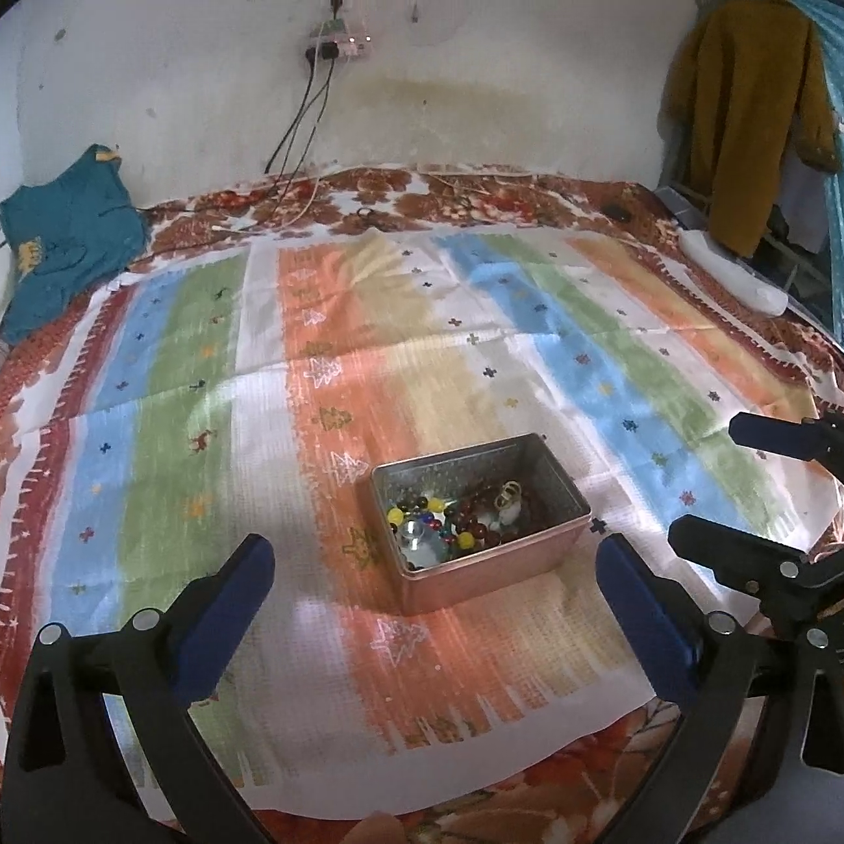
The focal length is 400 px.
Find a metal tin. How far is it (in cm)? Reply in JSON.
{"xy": [522, 458], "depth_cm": 33.3}
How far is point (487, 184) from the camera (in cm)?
95.8
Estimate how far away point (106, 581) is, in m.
0.234
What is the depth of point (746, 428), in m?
0.165
